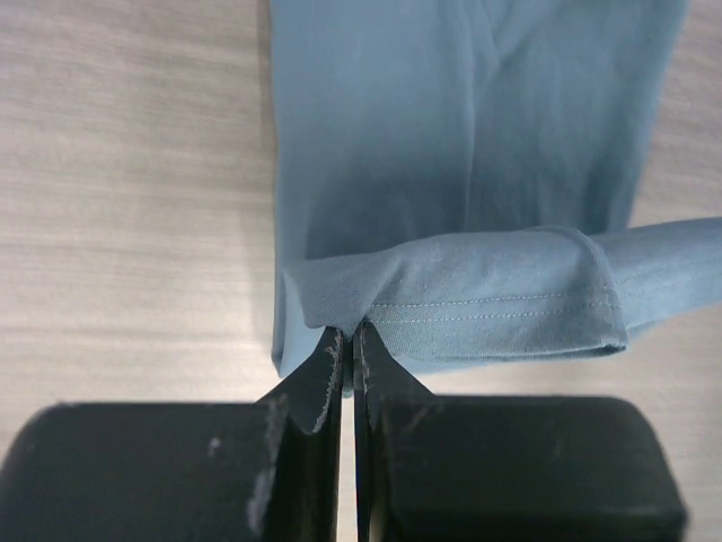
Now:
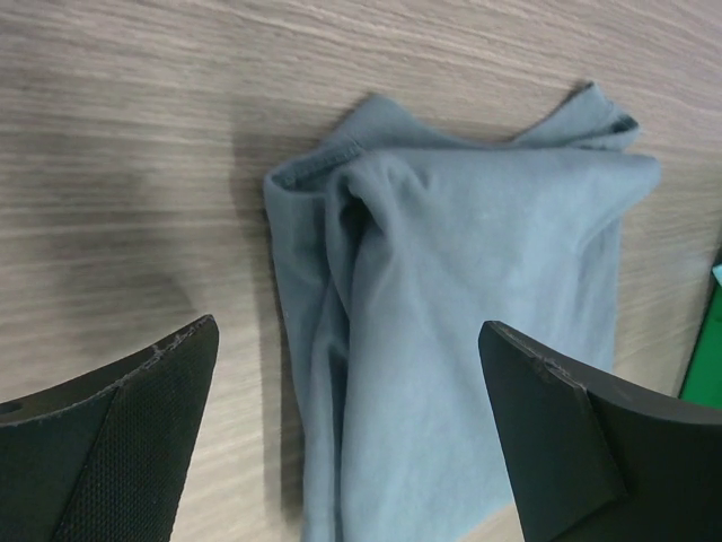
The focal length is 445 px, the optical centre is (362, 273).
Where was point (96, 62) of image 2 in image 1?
out of view
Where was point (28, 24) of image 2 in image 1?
out of view
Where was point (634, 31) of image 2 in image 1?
out of view
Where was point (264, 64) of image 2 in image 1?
out of view
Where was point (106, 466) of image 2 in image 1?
on the gripper
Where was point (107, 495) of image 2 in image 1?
on the gripper
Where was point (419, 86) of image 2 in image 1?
out of view
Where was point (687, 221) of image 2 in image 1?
out of view
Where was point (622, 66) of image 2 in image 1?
out of view
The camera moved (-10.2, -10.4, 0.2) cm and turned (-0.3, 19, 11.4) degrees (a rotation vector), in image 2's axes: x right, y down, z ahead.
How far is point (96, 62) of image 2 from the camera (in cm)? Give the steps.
Same point in image 1: out of view, so can't triangulate
Depth ≈ 12.2 cm
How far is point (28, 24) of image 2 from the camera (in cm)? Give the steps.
Same point in image 1: out of view, so can't triangulate
Depth ≈ 11.2 cm
